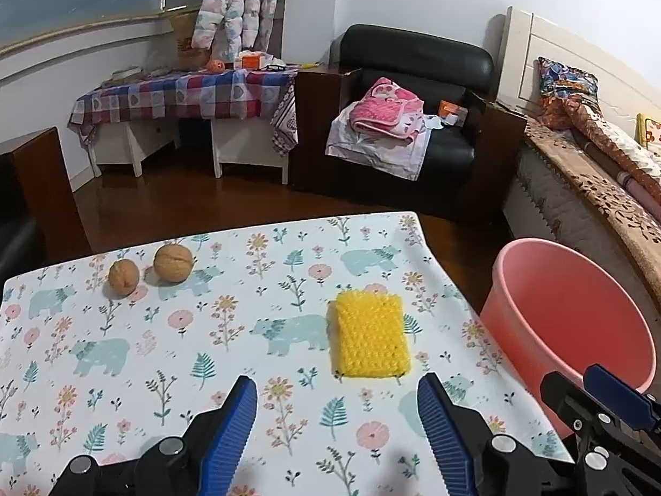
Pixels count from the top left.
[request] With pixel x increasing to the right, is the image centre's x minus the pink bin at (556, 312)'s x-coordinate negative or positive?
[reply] negative
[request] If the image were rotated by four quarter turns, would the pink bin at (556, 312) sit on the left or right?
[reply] right
